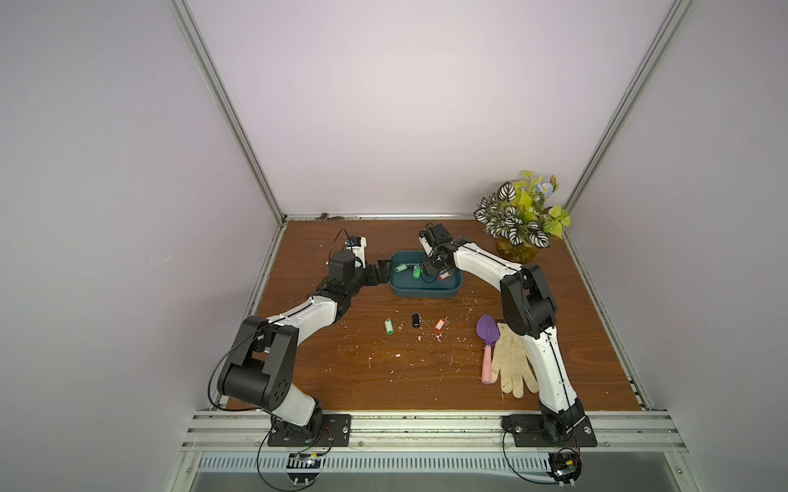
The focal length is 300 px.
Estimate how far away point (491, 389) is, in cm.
81.8
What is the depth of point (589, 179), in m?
1.083
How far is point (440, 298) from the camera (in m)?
0.989
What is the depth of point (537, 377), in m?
0.660
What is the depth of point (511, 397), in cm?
80.1
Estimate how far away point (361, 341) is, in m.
0.906
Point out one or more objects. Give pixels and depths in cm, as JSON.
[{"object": "purple trowel with pink handle", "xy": [488, 328], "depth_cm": 90.6}, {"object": "aluminium front rail", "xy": [372, 431], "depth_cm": 76.9}, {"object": "potted plant in yellow vase", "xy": [517, 215], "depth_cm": 90.5}]
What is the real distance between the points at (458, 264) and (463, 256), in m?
0.033
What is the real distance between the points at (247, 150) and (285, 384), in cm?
82.5
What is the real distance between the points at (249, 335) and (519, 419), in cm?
68.6
